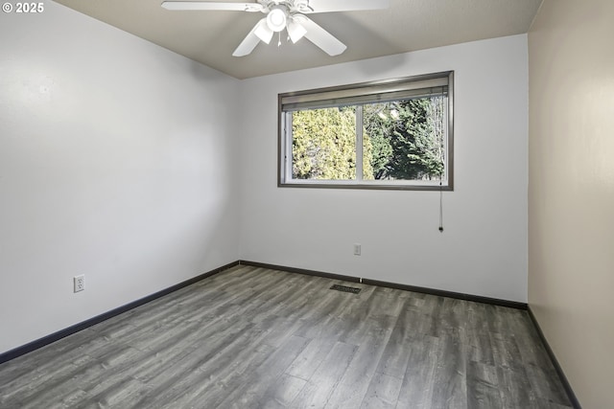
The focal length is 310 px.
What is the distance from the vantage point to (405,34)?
8.71 feet

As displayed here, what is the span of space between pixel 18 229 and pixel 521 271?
3881mm

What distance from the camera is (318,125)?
3723 millimetres

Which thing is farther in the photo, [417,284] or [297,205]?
[297,205]

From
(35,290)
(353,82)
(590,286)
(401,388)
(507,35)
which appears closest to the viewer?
(590,286)

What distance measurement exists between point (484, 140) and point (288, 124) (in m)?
2.19

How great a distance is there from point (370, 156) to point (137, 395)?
2869 millimetres

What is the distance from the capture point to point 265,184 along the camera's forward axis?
3.93 m

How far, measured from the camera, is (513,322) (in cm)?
246

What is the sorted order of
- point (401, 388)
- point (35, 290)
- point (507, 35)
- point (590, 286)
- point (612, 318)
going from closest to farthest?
point (612, 318) < point (590, 286) < point (401, 388) < point (35, 290) < point (507, 35)

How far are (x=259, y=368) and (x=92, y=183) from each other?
1.91m

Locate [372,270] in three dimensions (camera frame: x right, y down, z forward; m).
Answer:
(0.72, 0.72, 3.34)

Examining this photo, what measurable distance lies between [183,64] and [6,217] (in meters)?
2.07

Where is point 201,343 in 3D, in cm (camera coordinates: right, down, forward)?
(-75, 99, 217)

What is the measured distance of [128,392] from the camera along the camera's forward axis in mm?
1652

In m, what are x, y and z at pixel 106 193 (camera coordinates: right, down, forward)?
(-1.65, -0.09, 2.51)

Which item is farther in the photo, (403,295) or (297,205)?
(297,205)

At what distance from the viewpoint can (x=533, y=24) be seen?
2398 mm

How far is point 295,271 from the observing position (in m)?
3.77

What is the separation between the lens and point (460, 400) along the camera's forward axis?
159 cm

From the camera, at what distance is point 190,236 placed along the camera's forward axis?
335cm

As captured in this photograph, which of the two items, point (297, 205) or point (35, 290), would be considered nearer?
point (35, 290)

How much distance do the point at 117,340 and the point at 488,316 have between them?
2.91 meters
